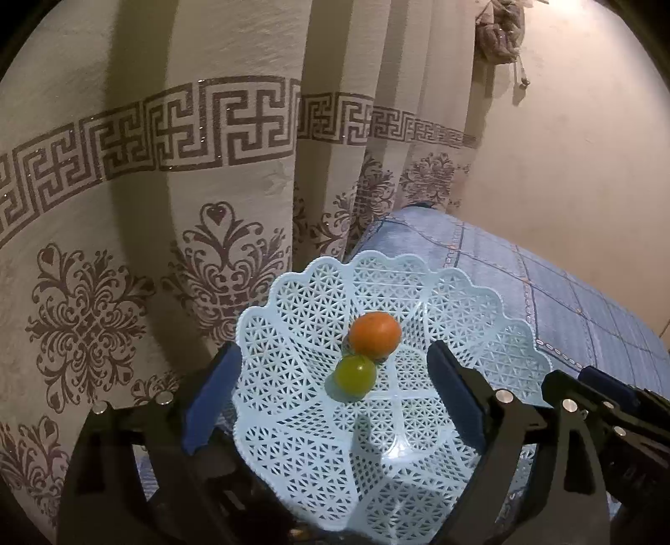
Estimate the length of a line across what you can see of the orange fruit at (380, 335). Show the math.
Physical size ≈ 3.9 cm
Endpoints: (351, 326), (399, 342)
Size in the image = √((399 - 351)² + (342 - 326)²) = 51 px
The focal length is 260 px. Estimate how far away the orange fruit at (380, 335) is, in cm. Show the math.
Distance from the camera = focal length · physical size / size in the image = 260 · 3.9 / 51 = 19.9 cm
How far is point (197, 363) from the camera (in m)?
0.233
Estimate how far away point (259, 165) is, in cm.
13.2
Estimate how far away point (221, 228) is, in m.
0.141
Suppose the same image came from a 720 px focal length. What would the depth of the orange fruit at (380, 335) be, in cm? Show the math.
Distance from the camera = focal length · physical size / size in the image = 720 · 3.9 / 51 = 55.1 cm
